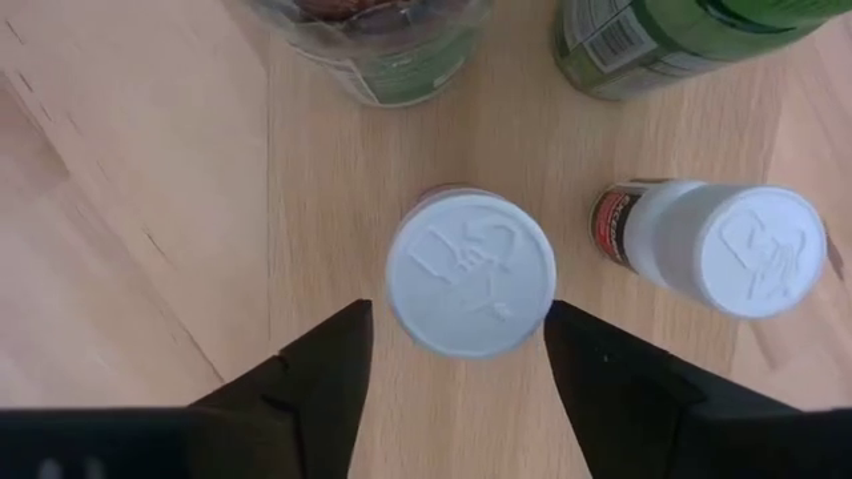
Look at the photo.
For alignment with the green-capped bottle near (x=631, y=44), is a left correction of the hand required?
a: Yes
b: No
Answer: b: No
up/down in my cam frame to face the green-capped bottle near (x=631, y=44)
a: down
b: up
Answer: b: up
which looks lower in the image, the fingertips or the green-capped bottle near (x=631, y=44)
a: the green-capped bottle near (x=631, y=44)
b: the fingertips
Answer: b: the fingertips
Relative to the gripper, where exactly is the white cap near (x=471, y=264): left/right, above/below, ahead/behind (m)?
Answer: right: 0.000 m, up: 0.018 m, back: 0.008 m
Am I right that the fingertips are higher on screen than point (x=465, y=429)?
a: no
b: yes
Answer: b: yes
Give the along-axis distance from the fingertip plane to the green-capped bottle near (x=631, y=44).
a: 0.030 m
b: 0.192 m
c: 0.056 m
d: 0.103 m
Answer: a: 0.030 m
